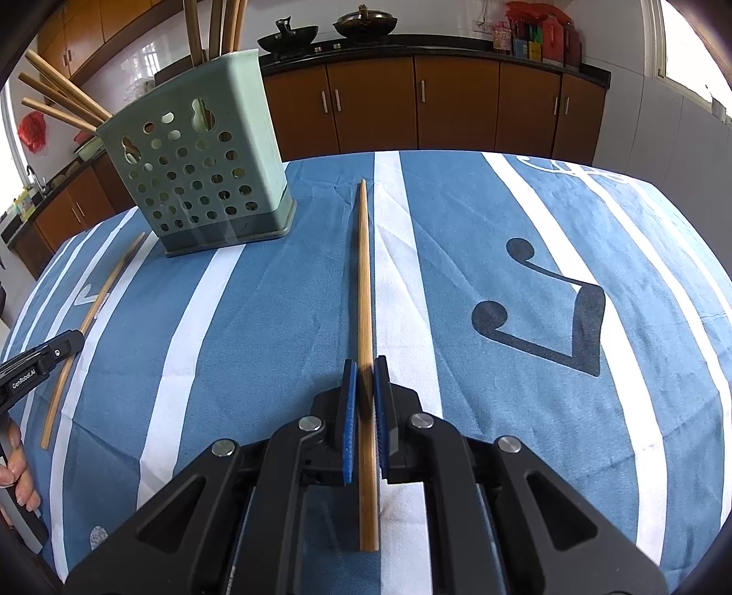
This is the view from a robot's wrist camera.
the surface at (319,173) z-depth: 0.269 m
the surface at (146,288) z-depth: 0.188 m
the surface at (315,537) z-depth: 0.081 m
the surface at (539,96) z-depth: 0.920 m
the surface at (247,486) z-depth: 0.062 m
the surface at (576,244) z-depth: 0.175 m
